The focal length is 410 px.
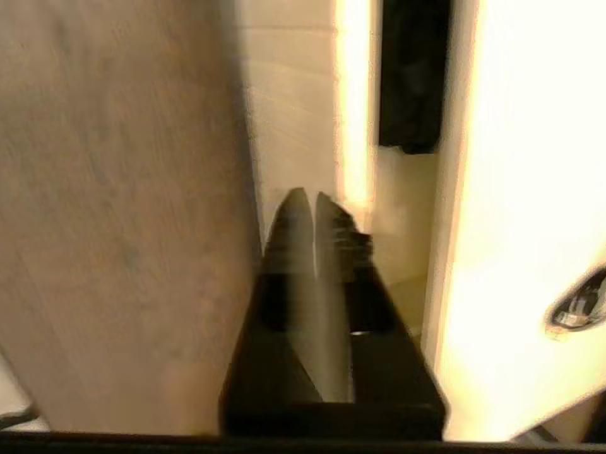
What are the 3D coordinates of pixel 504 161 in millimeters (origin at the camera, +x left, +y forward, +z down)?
(-128, 270, -42)

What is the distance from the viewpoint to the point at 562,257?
35.1 cm

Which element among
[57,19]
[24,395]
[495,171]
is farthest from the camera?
[24,395]

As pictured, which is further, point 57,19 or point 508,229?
point 57,19

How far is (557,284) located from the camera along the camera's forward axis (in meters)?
0.366

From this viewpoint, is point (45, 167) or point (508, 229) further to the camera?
point (45, 167)

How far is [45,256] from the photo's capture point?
0.568 meters

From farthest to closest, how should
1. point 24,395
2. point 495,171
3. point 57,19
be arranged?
1. point 24,395
2. point 57,19
3. point 495,171

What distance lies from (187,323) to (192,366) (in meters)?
0.104

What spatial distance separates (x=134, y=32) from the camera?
509 mm

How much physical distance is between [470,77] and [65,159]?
0.510 meters

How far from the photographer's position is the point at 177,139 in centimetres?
58.9

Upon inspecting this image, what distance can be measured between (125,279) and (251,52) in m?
0.469

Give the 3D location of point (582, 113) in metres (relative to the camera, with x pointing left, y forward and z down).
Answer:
(-0.185, 0.282, -0.075)

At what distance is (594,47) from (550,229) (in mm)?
130

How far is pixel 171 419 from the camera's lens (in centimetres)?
80.3

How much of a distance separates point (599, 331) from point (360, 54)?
41.9 cm

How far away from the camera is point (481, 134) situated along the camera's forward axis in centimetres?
25.0

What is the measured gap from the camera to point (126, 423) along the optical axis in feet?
2.483

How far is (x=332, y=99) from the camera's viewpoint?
0.213 metres

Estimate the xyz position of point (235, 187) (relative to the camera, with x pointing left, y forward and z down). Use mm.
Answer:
(111, 662, -65)

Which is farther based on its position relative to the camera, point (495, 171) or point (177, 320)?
point (177, 320)

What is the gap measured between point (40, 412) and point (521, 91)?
0.818m
